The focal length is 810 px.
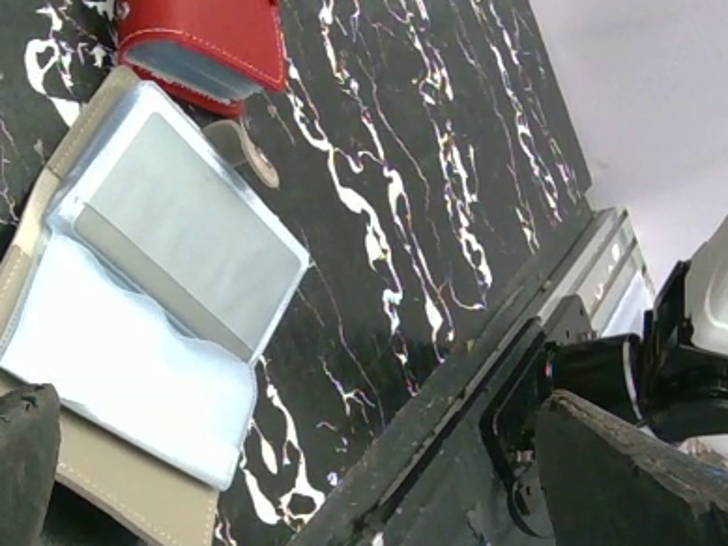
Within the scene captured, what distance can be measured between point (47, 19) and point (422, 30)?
0.978ft

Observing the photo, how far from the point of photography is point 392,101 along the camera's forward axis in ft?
1.567

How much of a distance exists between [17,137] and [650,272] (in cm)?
67.0

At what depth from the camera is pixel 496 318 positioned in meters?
0.530

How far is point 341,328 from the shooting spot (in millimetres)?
388

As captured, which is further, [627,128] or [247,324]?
[627,128]

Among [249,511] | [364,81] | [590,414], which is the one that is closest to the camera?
[590,414]

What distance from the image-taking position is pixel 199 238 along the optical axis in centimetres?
28.6

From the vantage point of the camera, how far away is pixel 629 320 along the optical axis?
29.26 inches

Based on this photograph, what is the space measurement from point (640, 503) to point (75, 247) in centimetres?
19.5

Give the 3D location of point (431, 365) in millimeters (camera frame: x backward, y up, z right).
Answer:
(-449, -51, 37)

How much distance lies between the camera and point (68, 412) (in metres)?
0.225

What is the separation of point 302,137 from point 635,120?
448 mm

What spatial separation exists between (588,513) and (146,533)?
0.153 metres

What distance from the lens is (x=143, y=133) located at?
0.271 metres

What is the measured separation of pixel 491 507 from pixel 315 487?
0.537 ft

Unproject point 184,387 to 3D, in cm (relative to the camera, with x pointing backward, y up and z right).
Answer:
(-26.3, -3.8, -6.0)

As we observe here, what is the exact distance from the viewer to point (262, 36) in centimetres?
33.1

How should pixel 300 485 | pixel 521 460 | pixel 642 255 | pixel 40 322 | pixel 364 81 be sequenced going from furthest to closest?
pixel 642 255 → pixel 521 460 → pixel 364 81 → pixel 300 485 → pixel 40 322

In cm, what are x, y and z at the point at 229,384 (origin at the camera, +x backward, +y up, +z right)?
(-28.1, -3.9, -4.8)

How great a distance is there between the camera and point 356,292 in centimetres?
40.5

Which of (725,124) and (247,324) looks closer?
(247,324)

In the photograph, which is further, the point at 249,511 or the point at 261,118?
the point at 261,118
